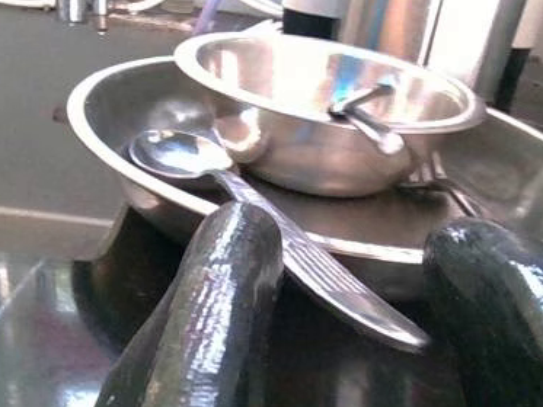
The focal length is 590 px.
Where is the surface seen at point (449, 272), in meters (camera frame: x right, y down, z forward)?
(0.027, 0.010, 0.088)

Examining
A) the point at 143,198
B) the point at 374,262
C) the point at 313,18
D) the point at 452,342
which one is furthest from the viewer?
the point at 313,18

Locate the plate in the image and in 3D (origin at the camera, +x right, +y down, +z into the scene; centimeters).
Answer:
(534,180), at (9.8, -0.8, 21.8)

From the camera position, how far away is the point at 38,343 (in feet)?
0.444

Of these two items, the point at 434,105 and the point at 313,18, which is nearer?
the point at 434,105

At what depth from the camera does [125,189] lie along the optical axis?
172 millimetres

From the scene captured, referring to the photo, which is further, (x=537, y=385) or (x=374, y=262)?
(x=374, y=262)

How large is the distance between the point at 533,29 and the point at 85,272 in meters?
0.412

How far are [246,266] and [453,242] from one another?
3.4 centimetres

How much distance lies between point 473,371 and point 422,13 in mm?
284

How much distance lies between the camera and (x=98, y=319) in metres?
0.147

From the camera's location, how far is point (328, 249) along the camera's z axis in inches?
5.29

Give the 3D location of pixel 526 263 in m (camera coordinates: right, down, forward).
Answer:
(0.032, 0.008, 0.074)

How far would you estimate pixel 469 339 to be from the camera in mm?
82

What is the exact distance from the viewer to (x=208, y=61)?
9.37 inches

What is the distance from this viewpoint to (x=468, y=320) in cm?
8.1

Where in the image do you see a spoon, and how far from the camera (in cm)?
(176,153), 21.4 cm

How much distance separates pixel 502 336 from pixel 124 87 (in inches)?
7.32

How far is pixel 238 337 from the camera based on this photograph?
2.54 inches
